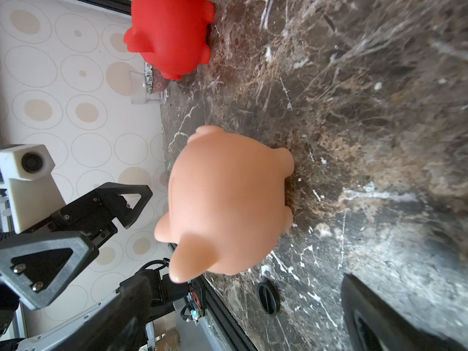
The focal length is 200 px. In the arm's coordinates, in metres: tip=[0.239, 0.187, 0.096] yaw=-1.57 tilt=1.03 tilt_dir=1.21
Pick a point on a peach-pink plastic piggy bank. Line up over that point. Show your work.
Peach-pink plastic piggy bank: at (228, 217)
Where the gripper would land: (351, 239)
Gap right in the picture: about -0.044 m
Gap up in the picture: about 0.016 m
Picture right, in the arm's axes = (cos(yaw), sin(yaw)) = (cos(-1.57), sin(-1.57)) = (0.001, -1.000)
Picture up, in the arm's axes = (-sin(yaw), cos(yaw)) = (1.000, 0.001)
Move = gap right * picture right + gap up * picture up = -0.044 * (0.001, -1.000) + 0.016 * (1.000, 0.001) = (0.016, 0.044) m
Goal = tip + move = (0.239, 0.187) + (0.016, 0.044) = (0.255, 0.231) m
Distance to move = sqrt(0.016^2 + 0.044^2) = 0.047 m
Lined up before the move (within 0.02 m)? 0.047 >= 0.02, so no
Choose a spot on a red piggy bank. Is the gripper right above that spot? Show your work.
Red piggy bank: at (165, 34)
Where the gripper would land: (351, 239)
Gap right in the picture: about -0.225 m
Gap up in the picture: about 0.193 m
Picture right, in the arm's axes = (cos(yaw), sin(yaw)) = (cos(-1.57), sin(-1.57)) = (0.001, -1.000)
Picture up, in the arm's axes = (-sin(yaw), cos(yaw)) = (1.000, 0.001)
Move = gap right * picture right + gap up * picture up = -0.225 * (0.001, -1.000) + 0.193 * (1.000, 0.001) = (0.193, 0.225) m
Goal = tip + move = (0.239, 0.187) + (0.193, 0.225) = (0.432, 0.412) m
Distance to move = sqrt(0.193^2 + 0.225^2) = 0.296 m
Lined up (within 0.02 m)? 0.296 >= 0.02, so no
